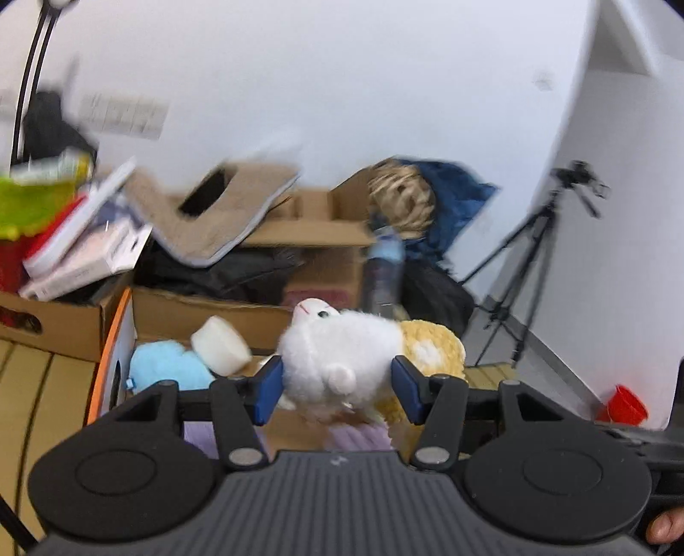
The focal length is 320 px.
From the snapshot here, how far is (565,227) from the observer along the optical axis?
1849 mm

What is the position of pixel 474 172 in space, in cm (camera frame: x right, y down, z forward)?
(48.0, -40.6, 101.6)

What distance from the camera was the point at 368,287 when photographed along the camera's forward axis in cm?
57.5

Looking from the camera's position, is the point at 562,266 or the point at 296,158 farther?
the point at 562,266

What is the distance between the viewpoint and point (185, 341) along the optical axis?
323 millimetres

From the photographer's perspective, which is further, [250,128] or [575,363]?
[575,363]

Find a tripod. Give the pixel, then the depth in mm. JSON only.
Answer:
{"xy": [534, 257], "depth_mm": 907}

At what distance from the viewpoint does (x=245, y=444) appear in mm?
64

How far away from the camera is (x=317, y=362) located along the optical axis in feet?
0.463

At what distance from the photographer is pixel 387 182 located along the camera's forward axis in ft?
2.631

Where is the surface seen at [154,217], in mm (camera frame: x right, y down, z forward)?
(-240, -89, 357)

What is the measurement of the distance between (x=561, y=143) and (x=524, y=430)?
8.765 feet

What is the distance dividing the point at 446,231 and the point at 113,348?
79.6 centimetres

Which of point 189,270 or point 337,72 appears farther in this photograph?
point 337,72

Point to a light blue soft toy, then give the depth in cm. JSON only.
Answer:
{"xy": [166, 363], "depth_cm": 25.8}

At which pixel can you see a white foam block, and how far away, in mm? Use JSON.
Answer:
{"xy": [220, 344], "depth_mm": 288}

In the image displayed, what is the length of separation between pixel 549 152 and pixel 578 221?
1.020 meters

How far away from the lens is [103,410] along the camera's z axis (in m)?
0.167

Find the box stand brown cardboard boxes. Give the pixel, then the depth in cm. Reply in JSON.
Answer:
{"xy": [308, 239], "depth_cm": 45.5}

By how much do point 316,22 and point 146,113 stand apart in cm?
49.6

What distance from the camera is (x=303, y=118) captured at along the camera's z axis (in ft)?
2.489
